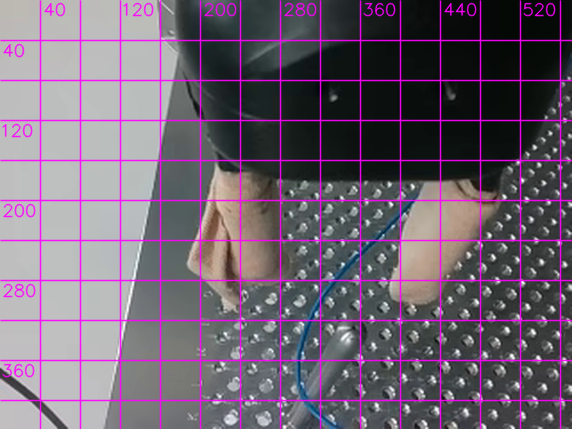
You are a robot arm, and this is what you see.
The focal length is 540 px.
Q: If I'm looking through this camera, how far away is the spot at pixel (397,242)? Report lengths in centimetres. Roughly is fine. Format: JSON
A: {"estimate_cm": 41}
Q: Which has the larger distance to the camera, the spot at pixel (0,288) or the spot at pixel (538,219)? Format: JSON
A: {"estimate": "spot at pixel (538,219)"}
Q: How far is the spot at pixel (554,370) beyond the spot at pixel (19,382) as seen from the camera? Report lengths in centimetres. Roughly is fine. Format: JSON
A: {"estimate_cm": 5}
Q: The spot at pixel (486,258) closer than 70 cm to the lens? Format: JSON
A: {"estimate": true}
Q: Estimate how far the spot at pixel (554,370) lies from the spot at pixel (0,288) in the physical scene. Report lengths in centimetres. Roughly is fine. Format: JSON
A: {"estimate_cm": 39}
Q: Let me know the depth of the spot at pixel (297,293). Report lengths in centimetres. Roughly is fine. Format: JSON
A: {"estimate_cm": 38}
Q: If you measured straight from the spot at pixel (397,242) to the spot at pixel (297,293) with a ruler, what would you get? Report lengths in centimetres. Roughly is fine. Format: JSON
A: {"estimate_cm": 9}
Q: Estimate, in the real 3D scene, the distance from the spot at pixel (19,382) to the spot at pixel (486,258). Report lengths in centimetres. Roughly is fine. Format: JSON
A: {"estimate_cm": 33}
